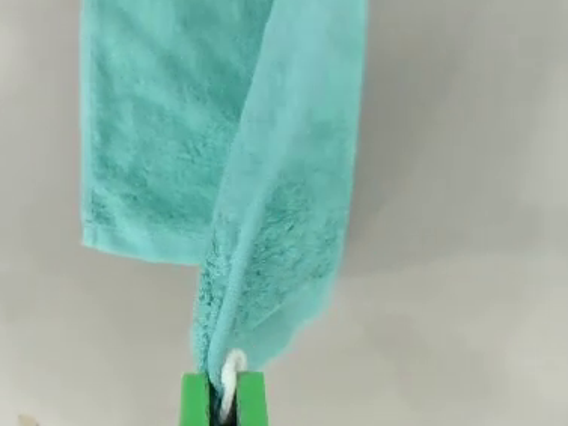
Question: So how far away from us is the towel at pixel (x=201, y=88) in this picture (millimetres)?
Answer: 293 millimetres

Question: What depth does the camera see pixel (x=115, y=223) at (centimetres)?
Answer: 32.1 centimetres

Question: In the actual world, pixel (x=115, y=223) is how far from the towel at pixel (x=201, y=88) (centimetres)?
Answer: 9.8 centimetres

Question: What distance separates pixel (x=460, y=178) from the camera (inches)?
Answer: 12.0 inches

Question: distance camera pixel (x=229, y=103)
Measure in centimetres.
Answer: 29.4 centimetres

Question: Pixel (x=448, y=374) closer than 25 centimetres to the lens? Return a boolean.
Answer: false

